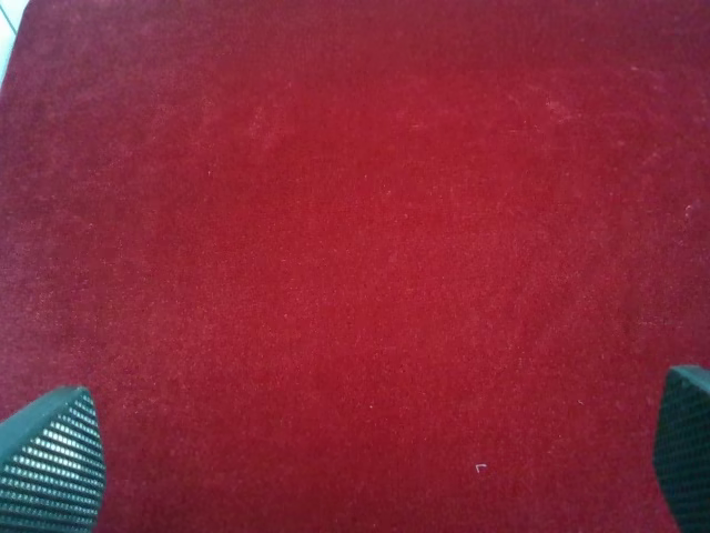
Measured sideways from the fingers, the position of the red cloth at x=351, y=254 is 0.005 m to the left.
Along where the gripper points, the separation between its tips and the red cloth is 0.301 m.
